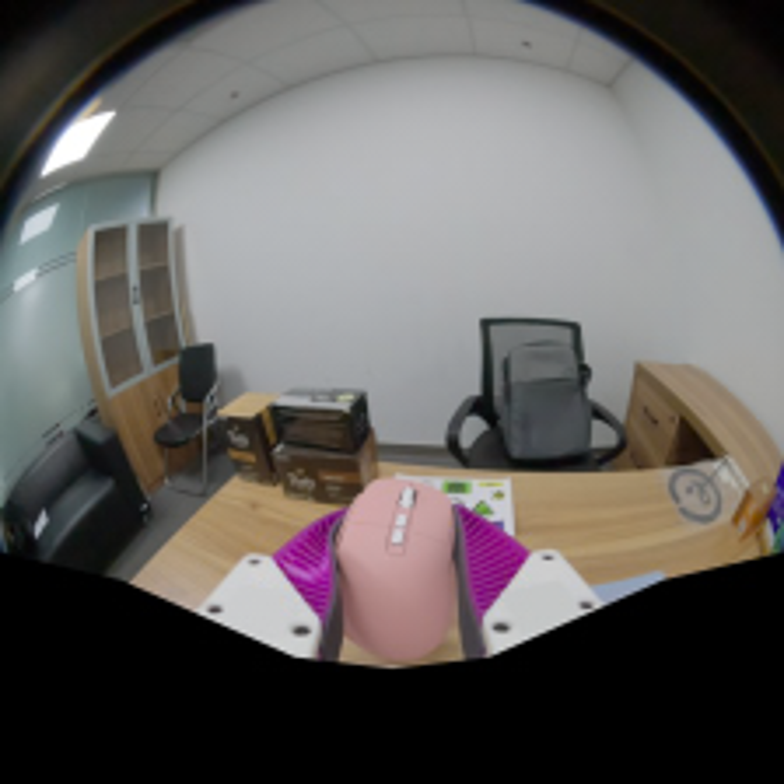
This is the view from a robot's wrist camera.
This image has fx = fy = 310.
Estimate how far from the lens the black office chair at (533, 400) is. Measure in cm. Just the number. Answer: 97.0
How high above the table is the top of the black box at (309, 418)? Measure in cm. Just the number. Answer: 17.4
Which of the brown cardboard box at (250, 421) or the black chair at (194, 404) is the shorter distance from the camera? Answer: brown cardboard box
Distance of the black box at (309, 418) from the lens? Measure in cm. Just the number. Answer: 43.1
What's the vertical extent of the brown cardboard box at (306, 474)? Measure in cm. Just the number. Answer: 9.9
